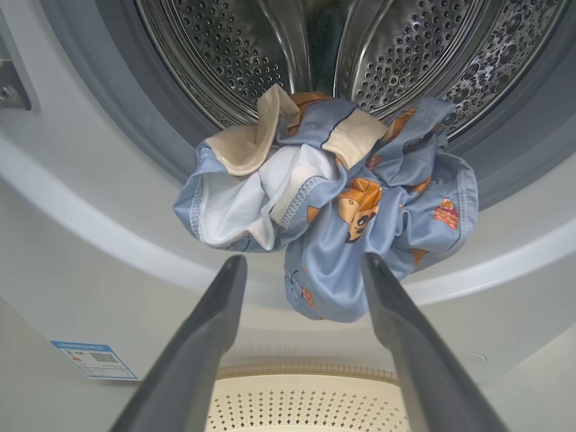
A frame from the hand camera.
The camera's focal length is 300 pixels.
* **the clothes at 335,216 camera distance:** 6.6 in.
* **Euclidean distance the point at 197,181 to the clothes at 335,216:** 3.2 in.
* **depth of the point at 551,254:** 8.5 in.
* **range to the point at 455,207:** 7.4 in.
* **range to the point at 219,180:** 7.2 in.
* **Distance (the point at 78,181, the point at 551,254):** 13.8 in.
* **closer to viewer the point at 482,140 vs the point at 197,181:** The point at 197,181.
